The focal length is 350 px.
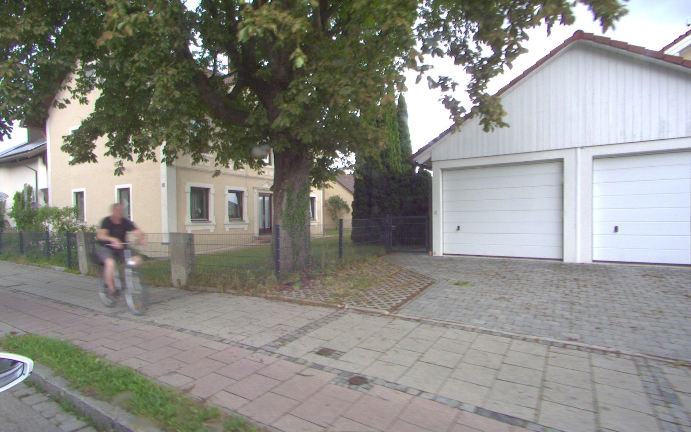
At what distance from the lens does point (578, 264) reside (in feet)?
25.5

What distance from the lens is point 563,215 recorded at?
321 inches

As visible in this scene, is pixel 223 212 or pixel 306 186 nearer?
pixel 306 186

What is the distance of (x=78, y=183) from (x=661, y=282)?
2118 centimetres

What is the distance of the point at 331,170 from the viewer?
870cm

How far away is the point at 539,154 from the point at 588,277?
3.01 metres

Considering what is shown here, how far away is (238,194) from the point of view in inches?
682

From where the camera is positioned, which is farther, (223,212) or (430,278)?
(223,212)

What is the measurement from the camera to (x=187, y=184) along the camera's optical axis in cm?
1423

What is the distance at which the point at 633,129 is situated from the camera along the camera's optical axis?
7.33 m

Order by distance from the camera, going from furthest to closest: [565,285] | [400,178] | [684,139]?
[400,178] > [684,139] > [565,285]

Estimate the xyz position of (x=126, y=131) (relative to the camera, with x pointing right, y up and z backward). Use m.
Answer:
(-4.95, 1.98, -7.98)

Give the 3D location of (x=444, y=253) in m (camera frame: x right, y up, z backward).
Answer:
(2.70, -0.81, -9.66)

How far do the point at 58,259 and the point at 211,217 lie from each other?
5.42 meters

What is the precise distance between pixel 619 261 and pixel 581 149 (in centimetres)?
248

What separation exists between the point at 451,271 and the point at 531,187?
2.97 metres

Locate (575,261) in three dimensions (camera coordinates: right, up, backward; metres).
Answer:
(5.14, -0.84, -7.91)

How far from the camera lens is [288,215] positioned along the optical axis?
7.69 meters

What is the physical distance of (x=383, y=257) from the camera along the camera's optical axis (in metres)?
9.71

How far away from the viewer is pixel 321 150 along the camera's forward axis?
7.94 metres

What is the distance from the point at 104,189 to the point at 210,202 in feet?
16.1

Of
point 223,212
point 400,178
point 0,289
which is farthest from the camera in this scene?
point 223,212
